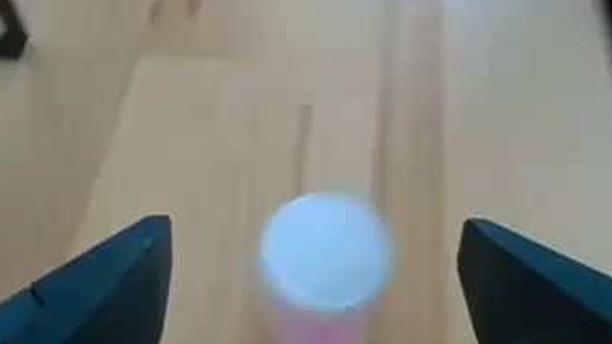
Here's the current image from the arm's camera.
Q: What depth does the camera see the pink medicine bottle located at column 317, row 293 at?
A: I'd estimate 12.3 centimeters.
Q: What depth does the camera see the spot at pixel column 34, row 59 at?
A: I'd estimate 22.3 centimeters.
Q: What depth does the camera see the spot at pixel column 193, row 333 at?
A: I'd estimate 17.4 centimeters.
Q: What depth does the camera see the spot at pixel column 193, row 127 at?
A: I'd estimate 21.2 centimeters.
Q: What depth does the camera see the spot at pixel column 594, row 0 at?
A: I'd estimate 26.6 centimeters.
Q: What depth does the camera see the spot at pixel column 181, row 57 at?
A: I'd estimate 22.8 centimeters.
